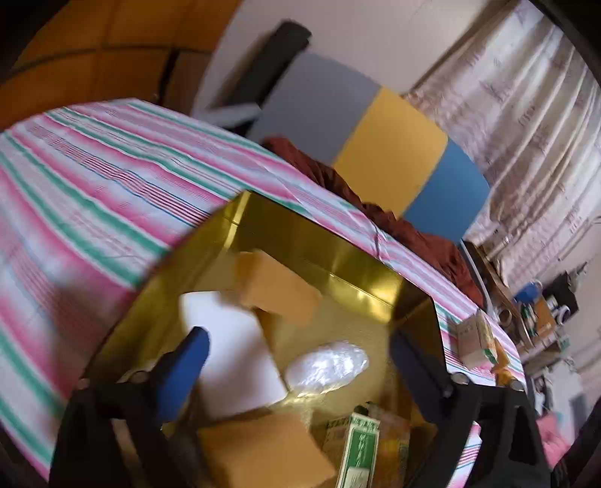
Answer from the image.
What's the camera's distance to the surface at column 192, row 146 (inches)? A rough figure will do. 13
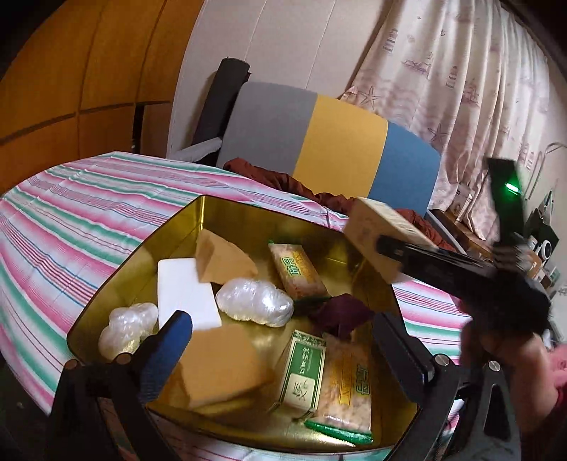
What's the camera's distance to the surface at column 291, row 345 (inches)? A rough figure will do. 6
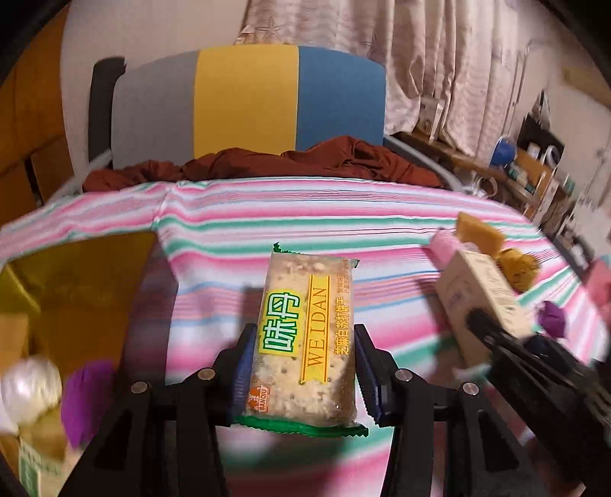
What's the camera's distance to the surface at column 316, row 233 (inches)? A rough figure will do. 10
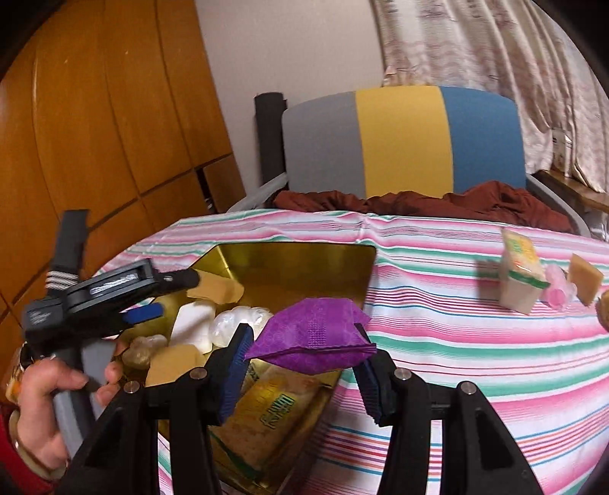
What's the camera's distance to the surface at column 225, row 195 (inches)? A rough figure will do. 54
